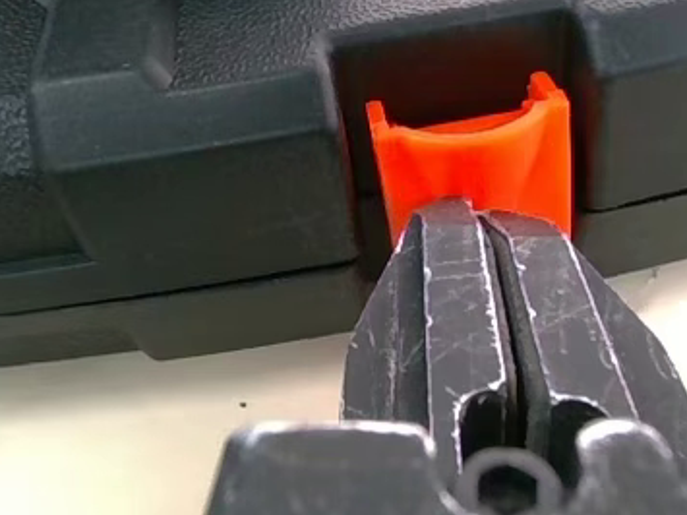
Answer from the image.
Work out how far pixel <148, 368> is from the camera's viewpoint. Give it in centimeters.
14.6
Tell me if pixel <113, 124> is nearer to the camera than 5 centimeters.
nope
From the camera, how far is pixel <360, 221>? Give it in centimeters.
11.9
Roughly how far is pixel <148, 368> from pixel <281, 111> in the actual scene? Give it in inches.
2.6
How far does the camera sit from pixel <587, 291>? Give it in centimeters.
7.0
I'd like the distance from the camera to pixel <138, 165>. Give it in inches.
4.1
